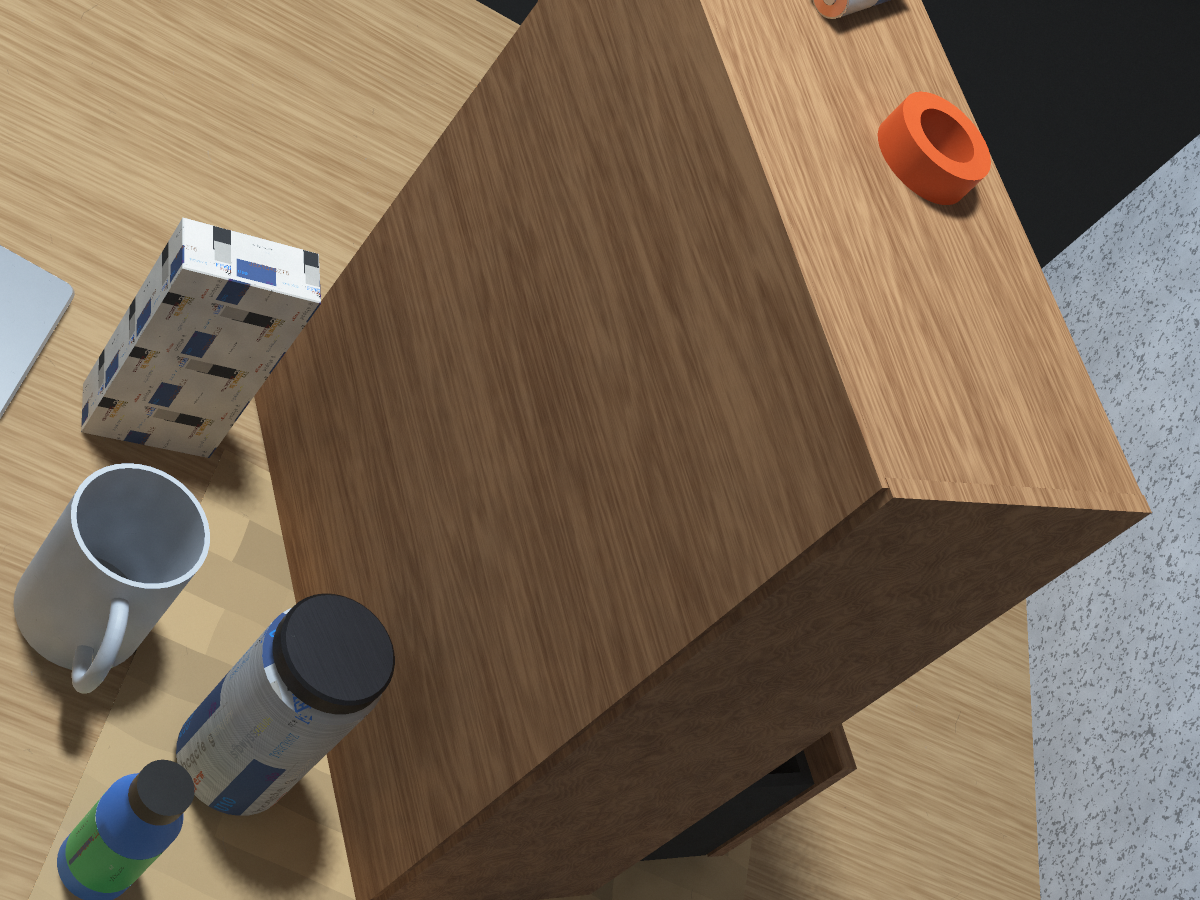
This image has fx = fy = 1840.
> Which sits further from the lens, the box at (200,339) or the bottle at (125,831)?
The box
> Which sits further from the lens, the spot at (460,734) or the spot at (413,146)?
The spot at (413,146)
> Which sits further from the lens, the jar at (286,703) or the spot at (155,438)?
The spot at (155,438)
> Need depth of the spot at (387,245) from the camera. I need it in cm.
Approximately 108.0 cm
